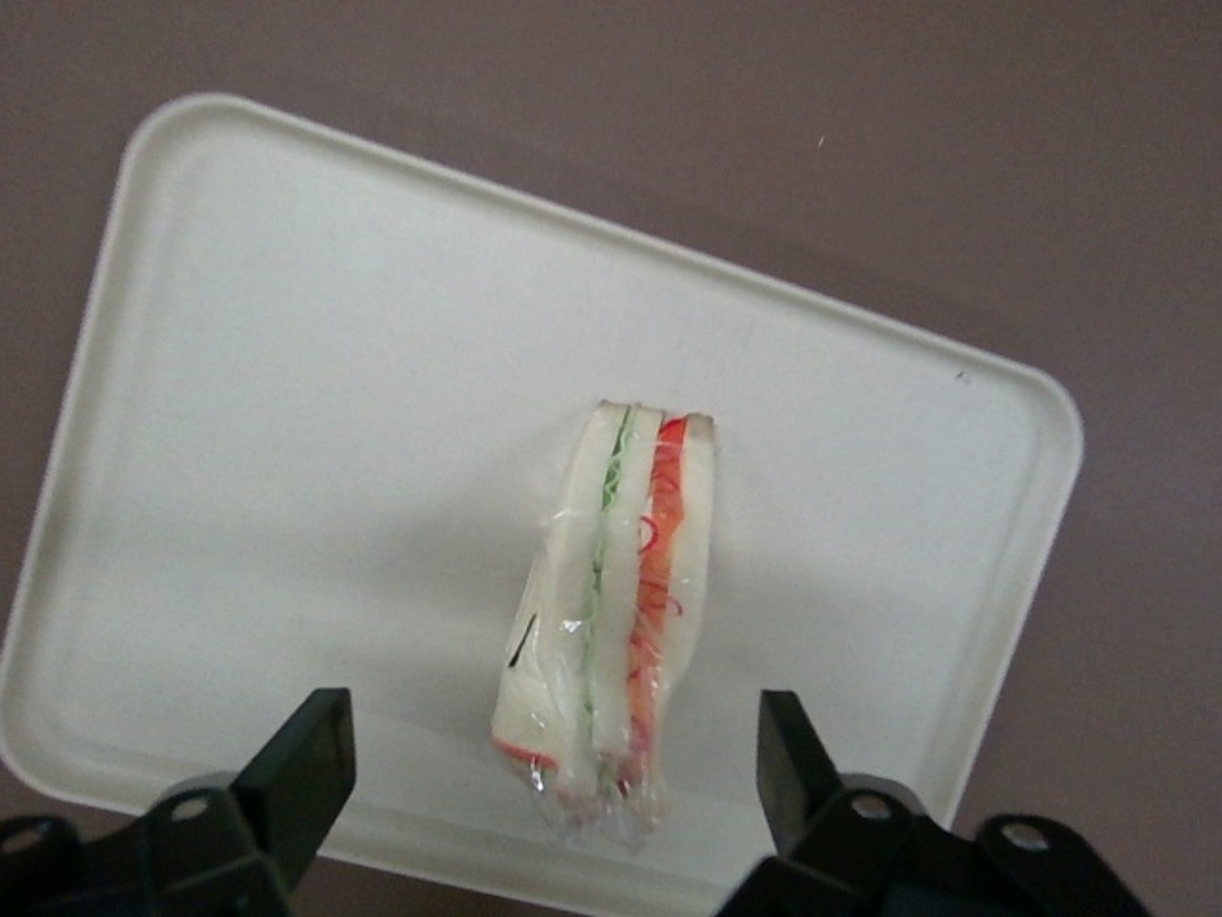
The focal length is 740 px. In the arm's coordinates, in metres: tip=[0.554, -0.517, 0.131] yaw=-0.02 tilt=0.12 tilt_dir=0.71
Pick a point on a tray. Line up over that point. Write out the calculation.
Tray: pixel (287, 383)
Where the gripper would land: (555, 606)
Gap right in the picture ≈ -0.100 m
Gap up in the picture ≈ 0.075 m
Picture right, in the arm's axes = (cos(yaw), sin(yaw)) = (cos(-0.02), sin(-0.02)) = (1.000, -0.020)
Picture up, in the arm's axes = (-sin(yaw), cos(yaw)) = (0.020, 1.000)
Move = gap right · picture right + gap up · picture up = -0.100 · (1.000, -0.020) + 0.075 · (0.020, 1.000) = (-0.099, 0.077) m
Goal = tip + move = (0.554, -0.517) + (-0.099, 0.077) = (0.455, -0.440) m
Distance to move = √((-0.099)² + 0.077²) = 0.125 m
Already lined up (within 0.02 m)? 0.125 ≥ 0.02, so no
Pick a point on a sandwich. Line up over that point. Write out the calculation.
Sandwich: pixel (621, 595)
Where the gripper would land: (555, 606)
Gap right in the picture ≈ 0.021 m
Gap up in the picture ≈ 0.003 m
Picture right, in the arm's axes = (cos(yaw), sin(yaw)) = (cos(-0.02), sin(-0.02)) = (1.000, -0.020)
Picture up, in the arm's axes = (-sin(yaw), cos(yaw)) = (0.020, 1.000)
Move = gap right · picture right + gap up · picture up = 0.021 · (1.000, -0.020) + 0.003 · (0.020, 1.000) = (0.021, 0.003) m
Goal = tip + move = (0.554, -0.517) + (0.021, 0.003) = (0.575, -0.514) m
Distance to move = √(0.021² + 0.003²) = 0.021 m
Already lined up (within 0.02 m)? 0.021 ≥ 0.02, so no
